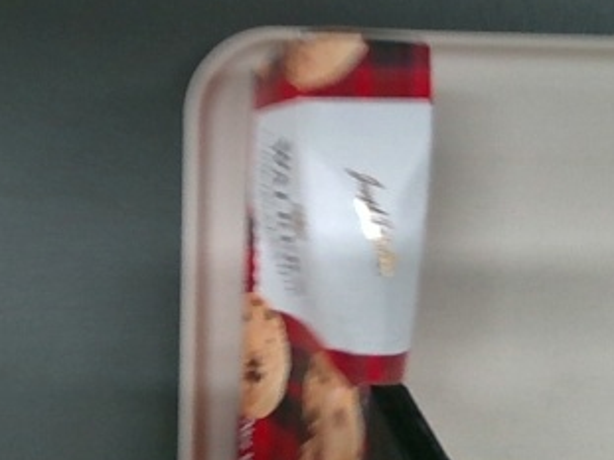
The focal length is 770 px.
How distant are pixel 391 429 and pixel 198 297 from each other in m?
0.178

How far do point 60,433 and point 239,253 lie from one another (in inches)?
3.90

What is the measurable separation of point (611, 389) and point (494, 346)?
0.051m

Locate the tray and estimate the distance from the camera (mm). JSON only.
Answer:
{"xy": [210, 312], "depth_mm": 305}

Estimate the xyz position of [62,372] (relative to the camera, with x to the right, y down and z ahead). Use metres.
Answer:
(-0.096, 0.056, 0.297)

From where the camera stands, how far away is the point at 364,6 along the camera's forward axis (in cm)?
31.2

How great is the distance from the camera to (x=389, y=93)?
21.4 centimetres

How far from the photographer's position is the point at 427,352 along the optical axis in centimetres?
32.2

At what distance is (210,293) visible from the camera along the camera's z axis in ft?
0.999

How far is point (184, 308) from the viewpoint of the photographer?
30.3 centimetres

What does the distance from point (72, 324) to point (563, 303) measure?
19.7 centimetres

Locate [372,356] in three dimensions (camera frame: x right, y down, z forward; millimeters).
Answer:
(16, 33, 214)

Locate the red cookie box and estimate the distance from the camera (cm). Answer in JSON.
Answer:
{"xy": [338, 233], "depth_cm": 21.2}

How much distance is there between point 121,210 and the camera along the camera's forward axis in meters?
0.298

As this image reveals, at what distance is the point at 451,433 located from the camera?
1.065 ft

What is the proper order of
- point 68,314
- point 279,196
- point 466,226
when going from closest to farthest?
point 279,196, point 68,314, point 466,226

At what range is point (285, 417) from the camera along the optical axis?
24.9cm

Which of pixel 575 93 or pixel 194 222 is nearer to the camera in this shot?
pixel 194 222
